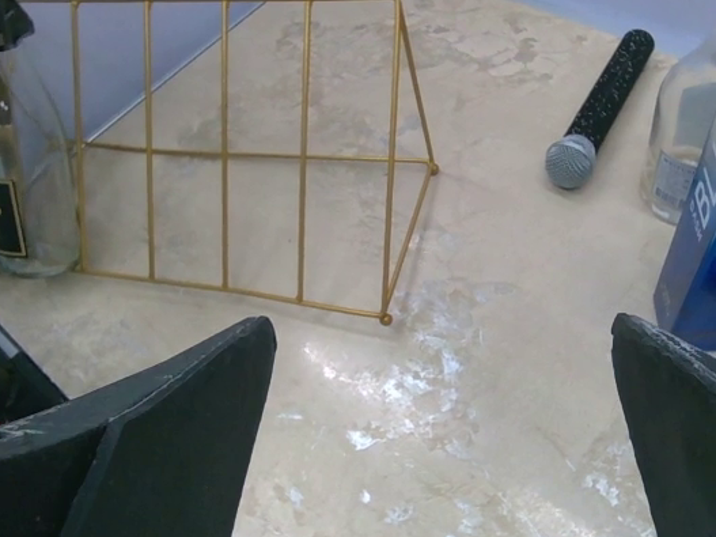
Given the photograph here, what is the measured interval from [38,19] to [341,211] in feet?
1.465

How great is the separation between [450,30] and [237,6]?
0.351 meters

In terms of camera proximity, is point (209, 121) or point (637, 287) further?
point (209, 121)

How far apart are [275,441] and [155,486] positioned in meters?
0.452

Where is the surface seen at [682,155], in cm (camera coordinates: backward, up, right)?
(-46.8, 9.7, 27.7)

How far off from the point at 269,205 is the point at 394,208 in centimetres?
14.5

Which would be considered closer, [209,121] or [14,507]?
[14,507]

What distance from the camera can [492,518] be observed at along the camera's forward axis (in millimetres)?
454

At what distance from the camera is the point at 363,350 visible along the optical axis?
0.559 m

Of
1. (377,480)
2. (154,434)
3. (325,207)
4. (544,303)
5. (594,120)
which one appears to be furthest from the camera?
(325,207)

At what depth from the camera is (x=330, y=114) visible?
733 millimetres

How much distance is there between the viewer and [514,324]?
1.741 ft

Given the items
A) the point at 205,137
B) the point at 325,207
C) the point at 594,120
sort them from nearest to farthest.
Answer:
the point at 594,120 → the point at 325,207 → the point at 205,137

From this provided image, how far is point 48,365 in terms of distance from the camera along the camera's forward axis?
25.30 inches

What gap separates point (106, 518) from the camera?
90 millimetres

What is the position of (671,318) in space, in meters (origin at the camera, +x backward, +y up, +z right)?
(-0.445, -0.041, 0.253)

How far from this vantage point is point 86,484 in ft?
0.281

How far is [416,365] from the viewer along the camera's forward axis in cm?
53.7

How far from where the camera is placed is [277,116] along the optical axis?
2.472 ft

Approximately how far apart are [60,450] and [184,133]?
29.39 inches

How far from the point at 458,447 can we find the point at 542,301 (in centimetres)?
15.5

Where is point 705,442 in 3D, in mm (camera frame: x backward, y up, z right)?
(-82, -26, 52)

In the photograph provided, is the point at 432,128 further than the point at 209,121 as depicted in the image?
No
